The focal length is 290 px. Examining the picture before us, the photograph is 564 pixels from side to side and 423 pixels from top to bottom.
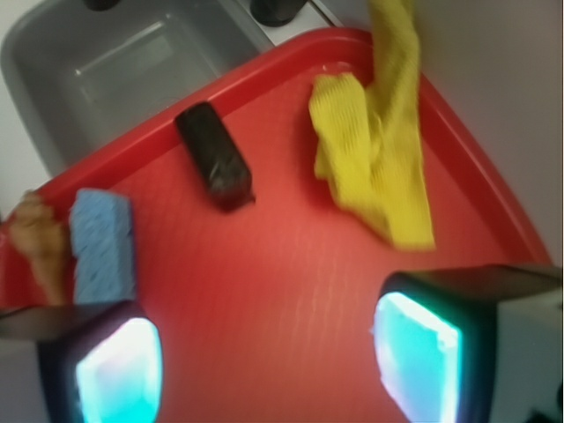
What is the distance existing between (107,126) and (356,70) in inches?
7.28

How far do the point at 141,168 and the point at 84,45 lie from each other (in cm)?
14.4

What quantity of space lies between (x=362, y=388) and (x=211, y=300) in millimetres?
98

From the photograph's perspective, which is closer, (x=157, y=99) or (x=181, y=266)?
(x=181, y=266)

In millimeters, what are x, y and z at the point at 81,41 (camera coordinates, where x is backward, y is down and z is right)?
(-222, -143, -153)

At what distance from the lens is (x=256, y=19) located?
0.207 metres

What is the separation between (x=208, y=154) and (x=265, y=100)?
0.230 ft

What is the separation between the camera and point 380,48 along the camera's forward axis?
16.6cm

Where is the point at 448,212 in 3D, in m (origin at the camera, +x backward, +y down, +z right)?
(-0.174, -0.002, 0.111)

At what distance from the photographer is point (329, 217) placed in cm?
17.3

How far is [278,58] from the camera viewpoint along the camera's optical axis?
6.99 inches

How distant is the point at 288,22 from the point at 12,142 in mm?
213

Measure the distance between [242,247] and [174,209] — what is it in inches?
1.82

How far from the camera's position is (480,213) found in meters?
0.172

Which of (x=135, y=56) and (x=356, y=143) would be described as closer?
(x=356, y=143)

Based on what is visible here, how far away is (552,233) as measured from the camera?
0.151m

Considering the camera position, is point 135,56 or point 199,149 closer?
point 199,149

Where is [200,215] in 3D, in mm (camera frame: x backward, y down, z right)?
(-170, 0, -39)

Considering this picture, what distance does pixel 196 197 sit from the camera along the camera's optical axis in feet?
0.565

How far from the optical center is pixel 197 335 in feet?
0.520

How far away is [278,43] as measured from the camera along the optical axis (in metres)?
0.202
